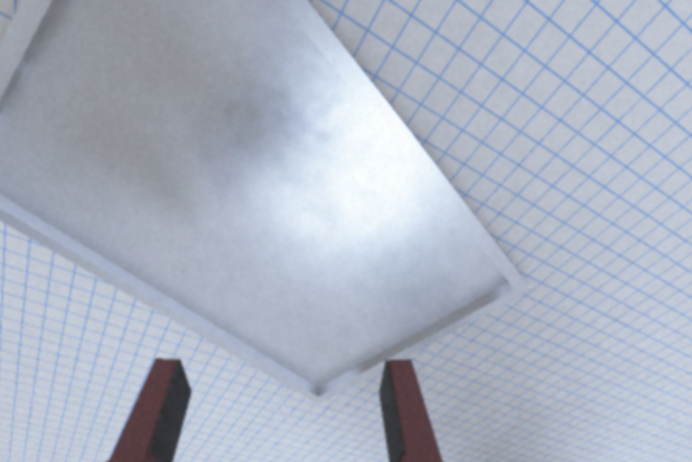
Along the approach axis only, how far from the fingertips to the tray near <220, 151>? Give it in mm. 77 mm
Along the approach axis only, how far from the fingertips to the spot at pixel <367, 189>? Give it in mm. 79 mm
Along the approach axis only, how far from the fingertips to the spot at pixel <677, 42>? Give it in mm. 86 mm
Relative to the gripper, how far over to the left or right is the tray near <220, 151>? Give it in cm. left: 3.0 cm
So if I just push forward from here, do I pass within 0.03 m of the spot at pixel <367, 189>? no
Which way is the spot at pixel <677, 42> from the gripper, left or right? right
